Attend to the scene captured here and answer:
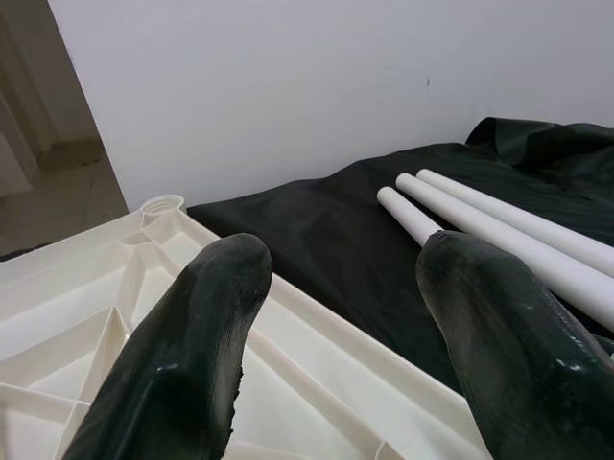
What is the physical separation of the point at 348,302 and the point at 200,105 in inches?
14.47

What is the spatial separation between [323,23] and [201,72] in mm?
191

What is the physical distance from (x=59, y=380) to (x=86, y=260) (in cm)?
15.2

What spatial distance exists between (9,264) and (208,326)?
0.45 metres

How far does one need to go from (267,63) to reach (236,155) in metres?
0.14

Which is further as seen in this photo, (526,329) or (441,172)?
(441,172)

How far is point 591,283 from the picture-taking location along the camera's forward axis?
0.30 meters

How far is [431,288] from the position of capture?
0.308 feet

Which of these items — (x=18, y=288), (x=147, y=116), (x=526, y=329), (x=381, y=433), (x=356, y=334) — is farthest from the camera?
(x=147, y=116)

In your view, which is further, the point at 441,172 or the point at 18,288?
the point at 441,172

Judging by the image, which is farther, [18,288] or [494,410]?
[18,288]

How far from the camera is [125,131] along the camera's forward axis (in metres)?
0.52

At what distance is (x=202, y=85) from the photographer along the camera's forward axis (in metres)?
0.54

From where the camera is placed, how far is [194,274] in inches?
2.89

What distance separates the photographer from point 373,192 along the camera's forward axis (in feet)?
1.80

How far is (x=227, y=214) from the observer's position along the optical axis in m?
0.52

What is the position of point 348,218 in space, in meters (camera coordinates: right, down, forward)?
(0.044, -0.014, 0.487)

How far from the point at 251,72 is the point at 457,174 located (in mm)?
335

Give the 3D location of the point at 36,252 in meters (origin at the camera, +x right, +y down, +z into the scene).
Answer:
(-0.294, 0.025, 0.407)

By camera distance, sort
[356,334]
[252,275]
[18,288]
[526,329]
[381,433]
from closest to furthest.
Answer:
[526,329], [252,275], [381,433], [356,334], [18,288]

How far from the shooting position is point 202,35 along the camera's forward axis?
20.09 inches

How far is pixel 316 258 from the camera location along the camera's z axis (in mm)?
408

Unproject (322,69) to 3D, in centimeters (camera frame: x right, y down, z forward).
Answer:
(1.4, -24.3, 59.0)
